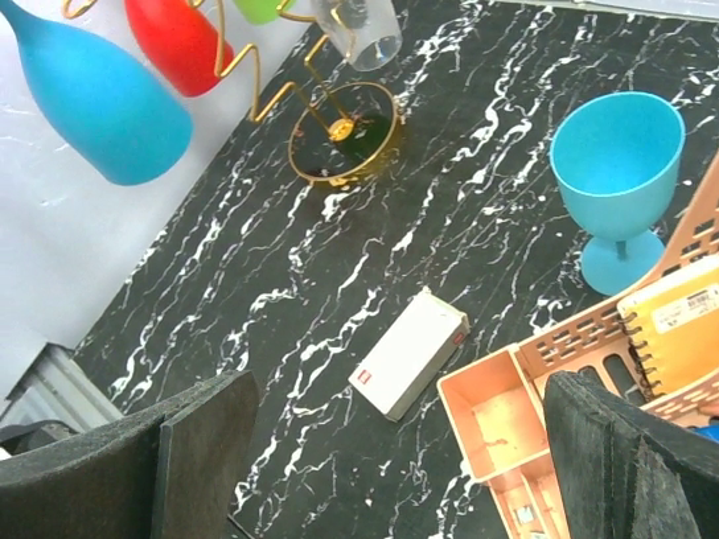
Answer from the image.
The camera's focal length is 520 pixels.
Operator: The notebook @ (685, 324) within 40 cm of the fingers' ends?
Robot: yes
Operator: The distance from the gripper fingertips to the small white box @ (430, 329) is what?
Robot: approx. 33.7 cm
